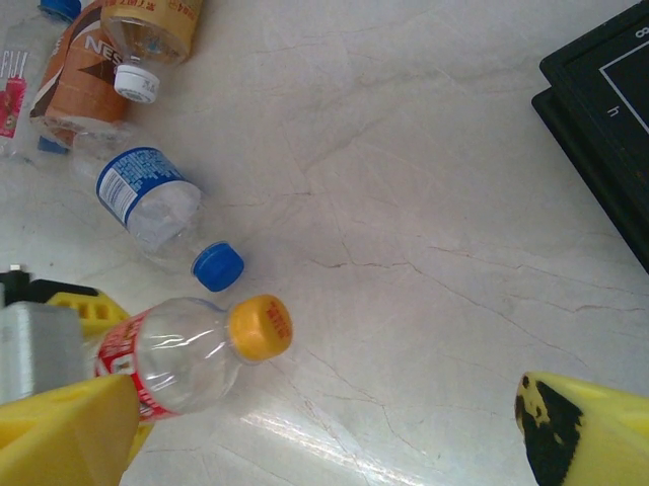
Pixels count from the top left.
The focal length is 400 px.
How far apart are the jaw tips and the red-labelled bottle seen at column 177, row 358? [inches] Answer in JSON.
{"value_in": 5}
